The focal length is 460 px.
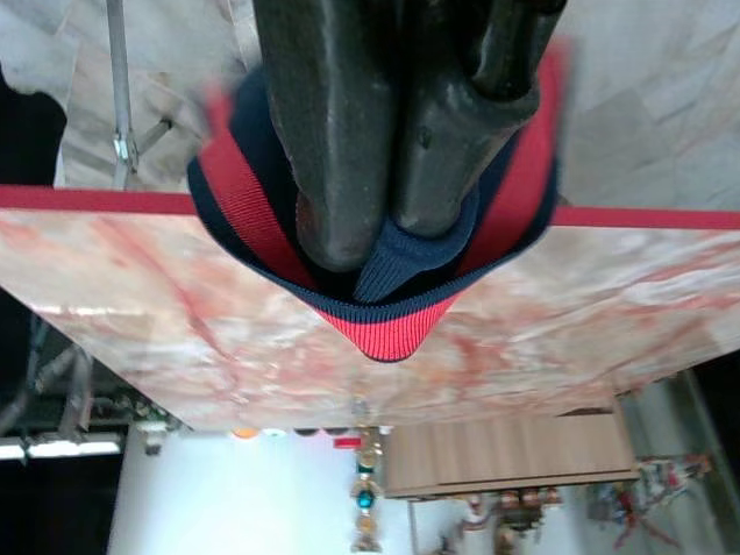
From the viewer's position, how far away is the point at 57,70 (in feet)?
3.523

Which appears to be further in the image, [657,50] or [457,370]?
[657,50]

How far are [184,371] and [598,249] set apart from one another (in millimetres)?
486

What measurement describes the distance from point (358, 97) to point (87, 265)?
0.991 ft

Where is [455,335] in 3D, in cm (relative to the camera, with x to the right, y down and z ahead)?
(9.0, 6.1, 48.8)

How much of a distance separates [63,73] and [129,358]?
0.918 metres

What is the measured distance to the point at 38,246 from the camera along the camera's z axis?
28.9 centimetres

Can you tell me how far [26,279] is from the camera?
33.0 cm

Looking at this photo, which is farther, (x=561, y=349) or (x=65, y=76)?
(x=65, y=76)

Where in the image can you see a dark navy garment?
(382, 277)

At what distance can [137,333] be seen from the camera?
0.443 meters

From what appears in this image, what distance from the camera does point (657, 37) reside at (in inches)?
41.42

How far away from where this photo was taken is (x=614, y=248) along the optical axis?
1.056 feet

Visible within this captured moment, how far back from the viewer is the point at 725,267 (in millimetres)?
360

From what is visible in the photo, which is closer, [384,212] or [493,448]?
[384,212]

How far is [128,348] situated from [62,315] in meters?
0.099

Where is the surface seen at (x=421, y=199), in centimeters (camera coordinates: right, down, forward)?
(0.8, -1.1, 6.8)

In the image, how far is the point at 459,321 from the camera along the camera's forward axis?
0.451 meters
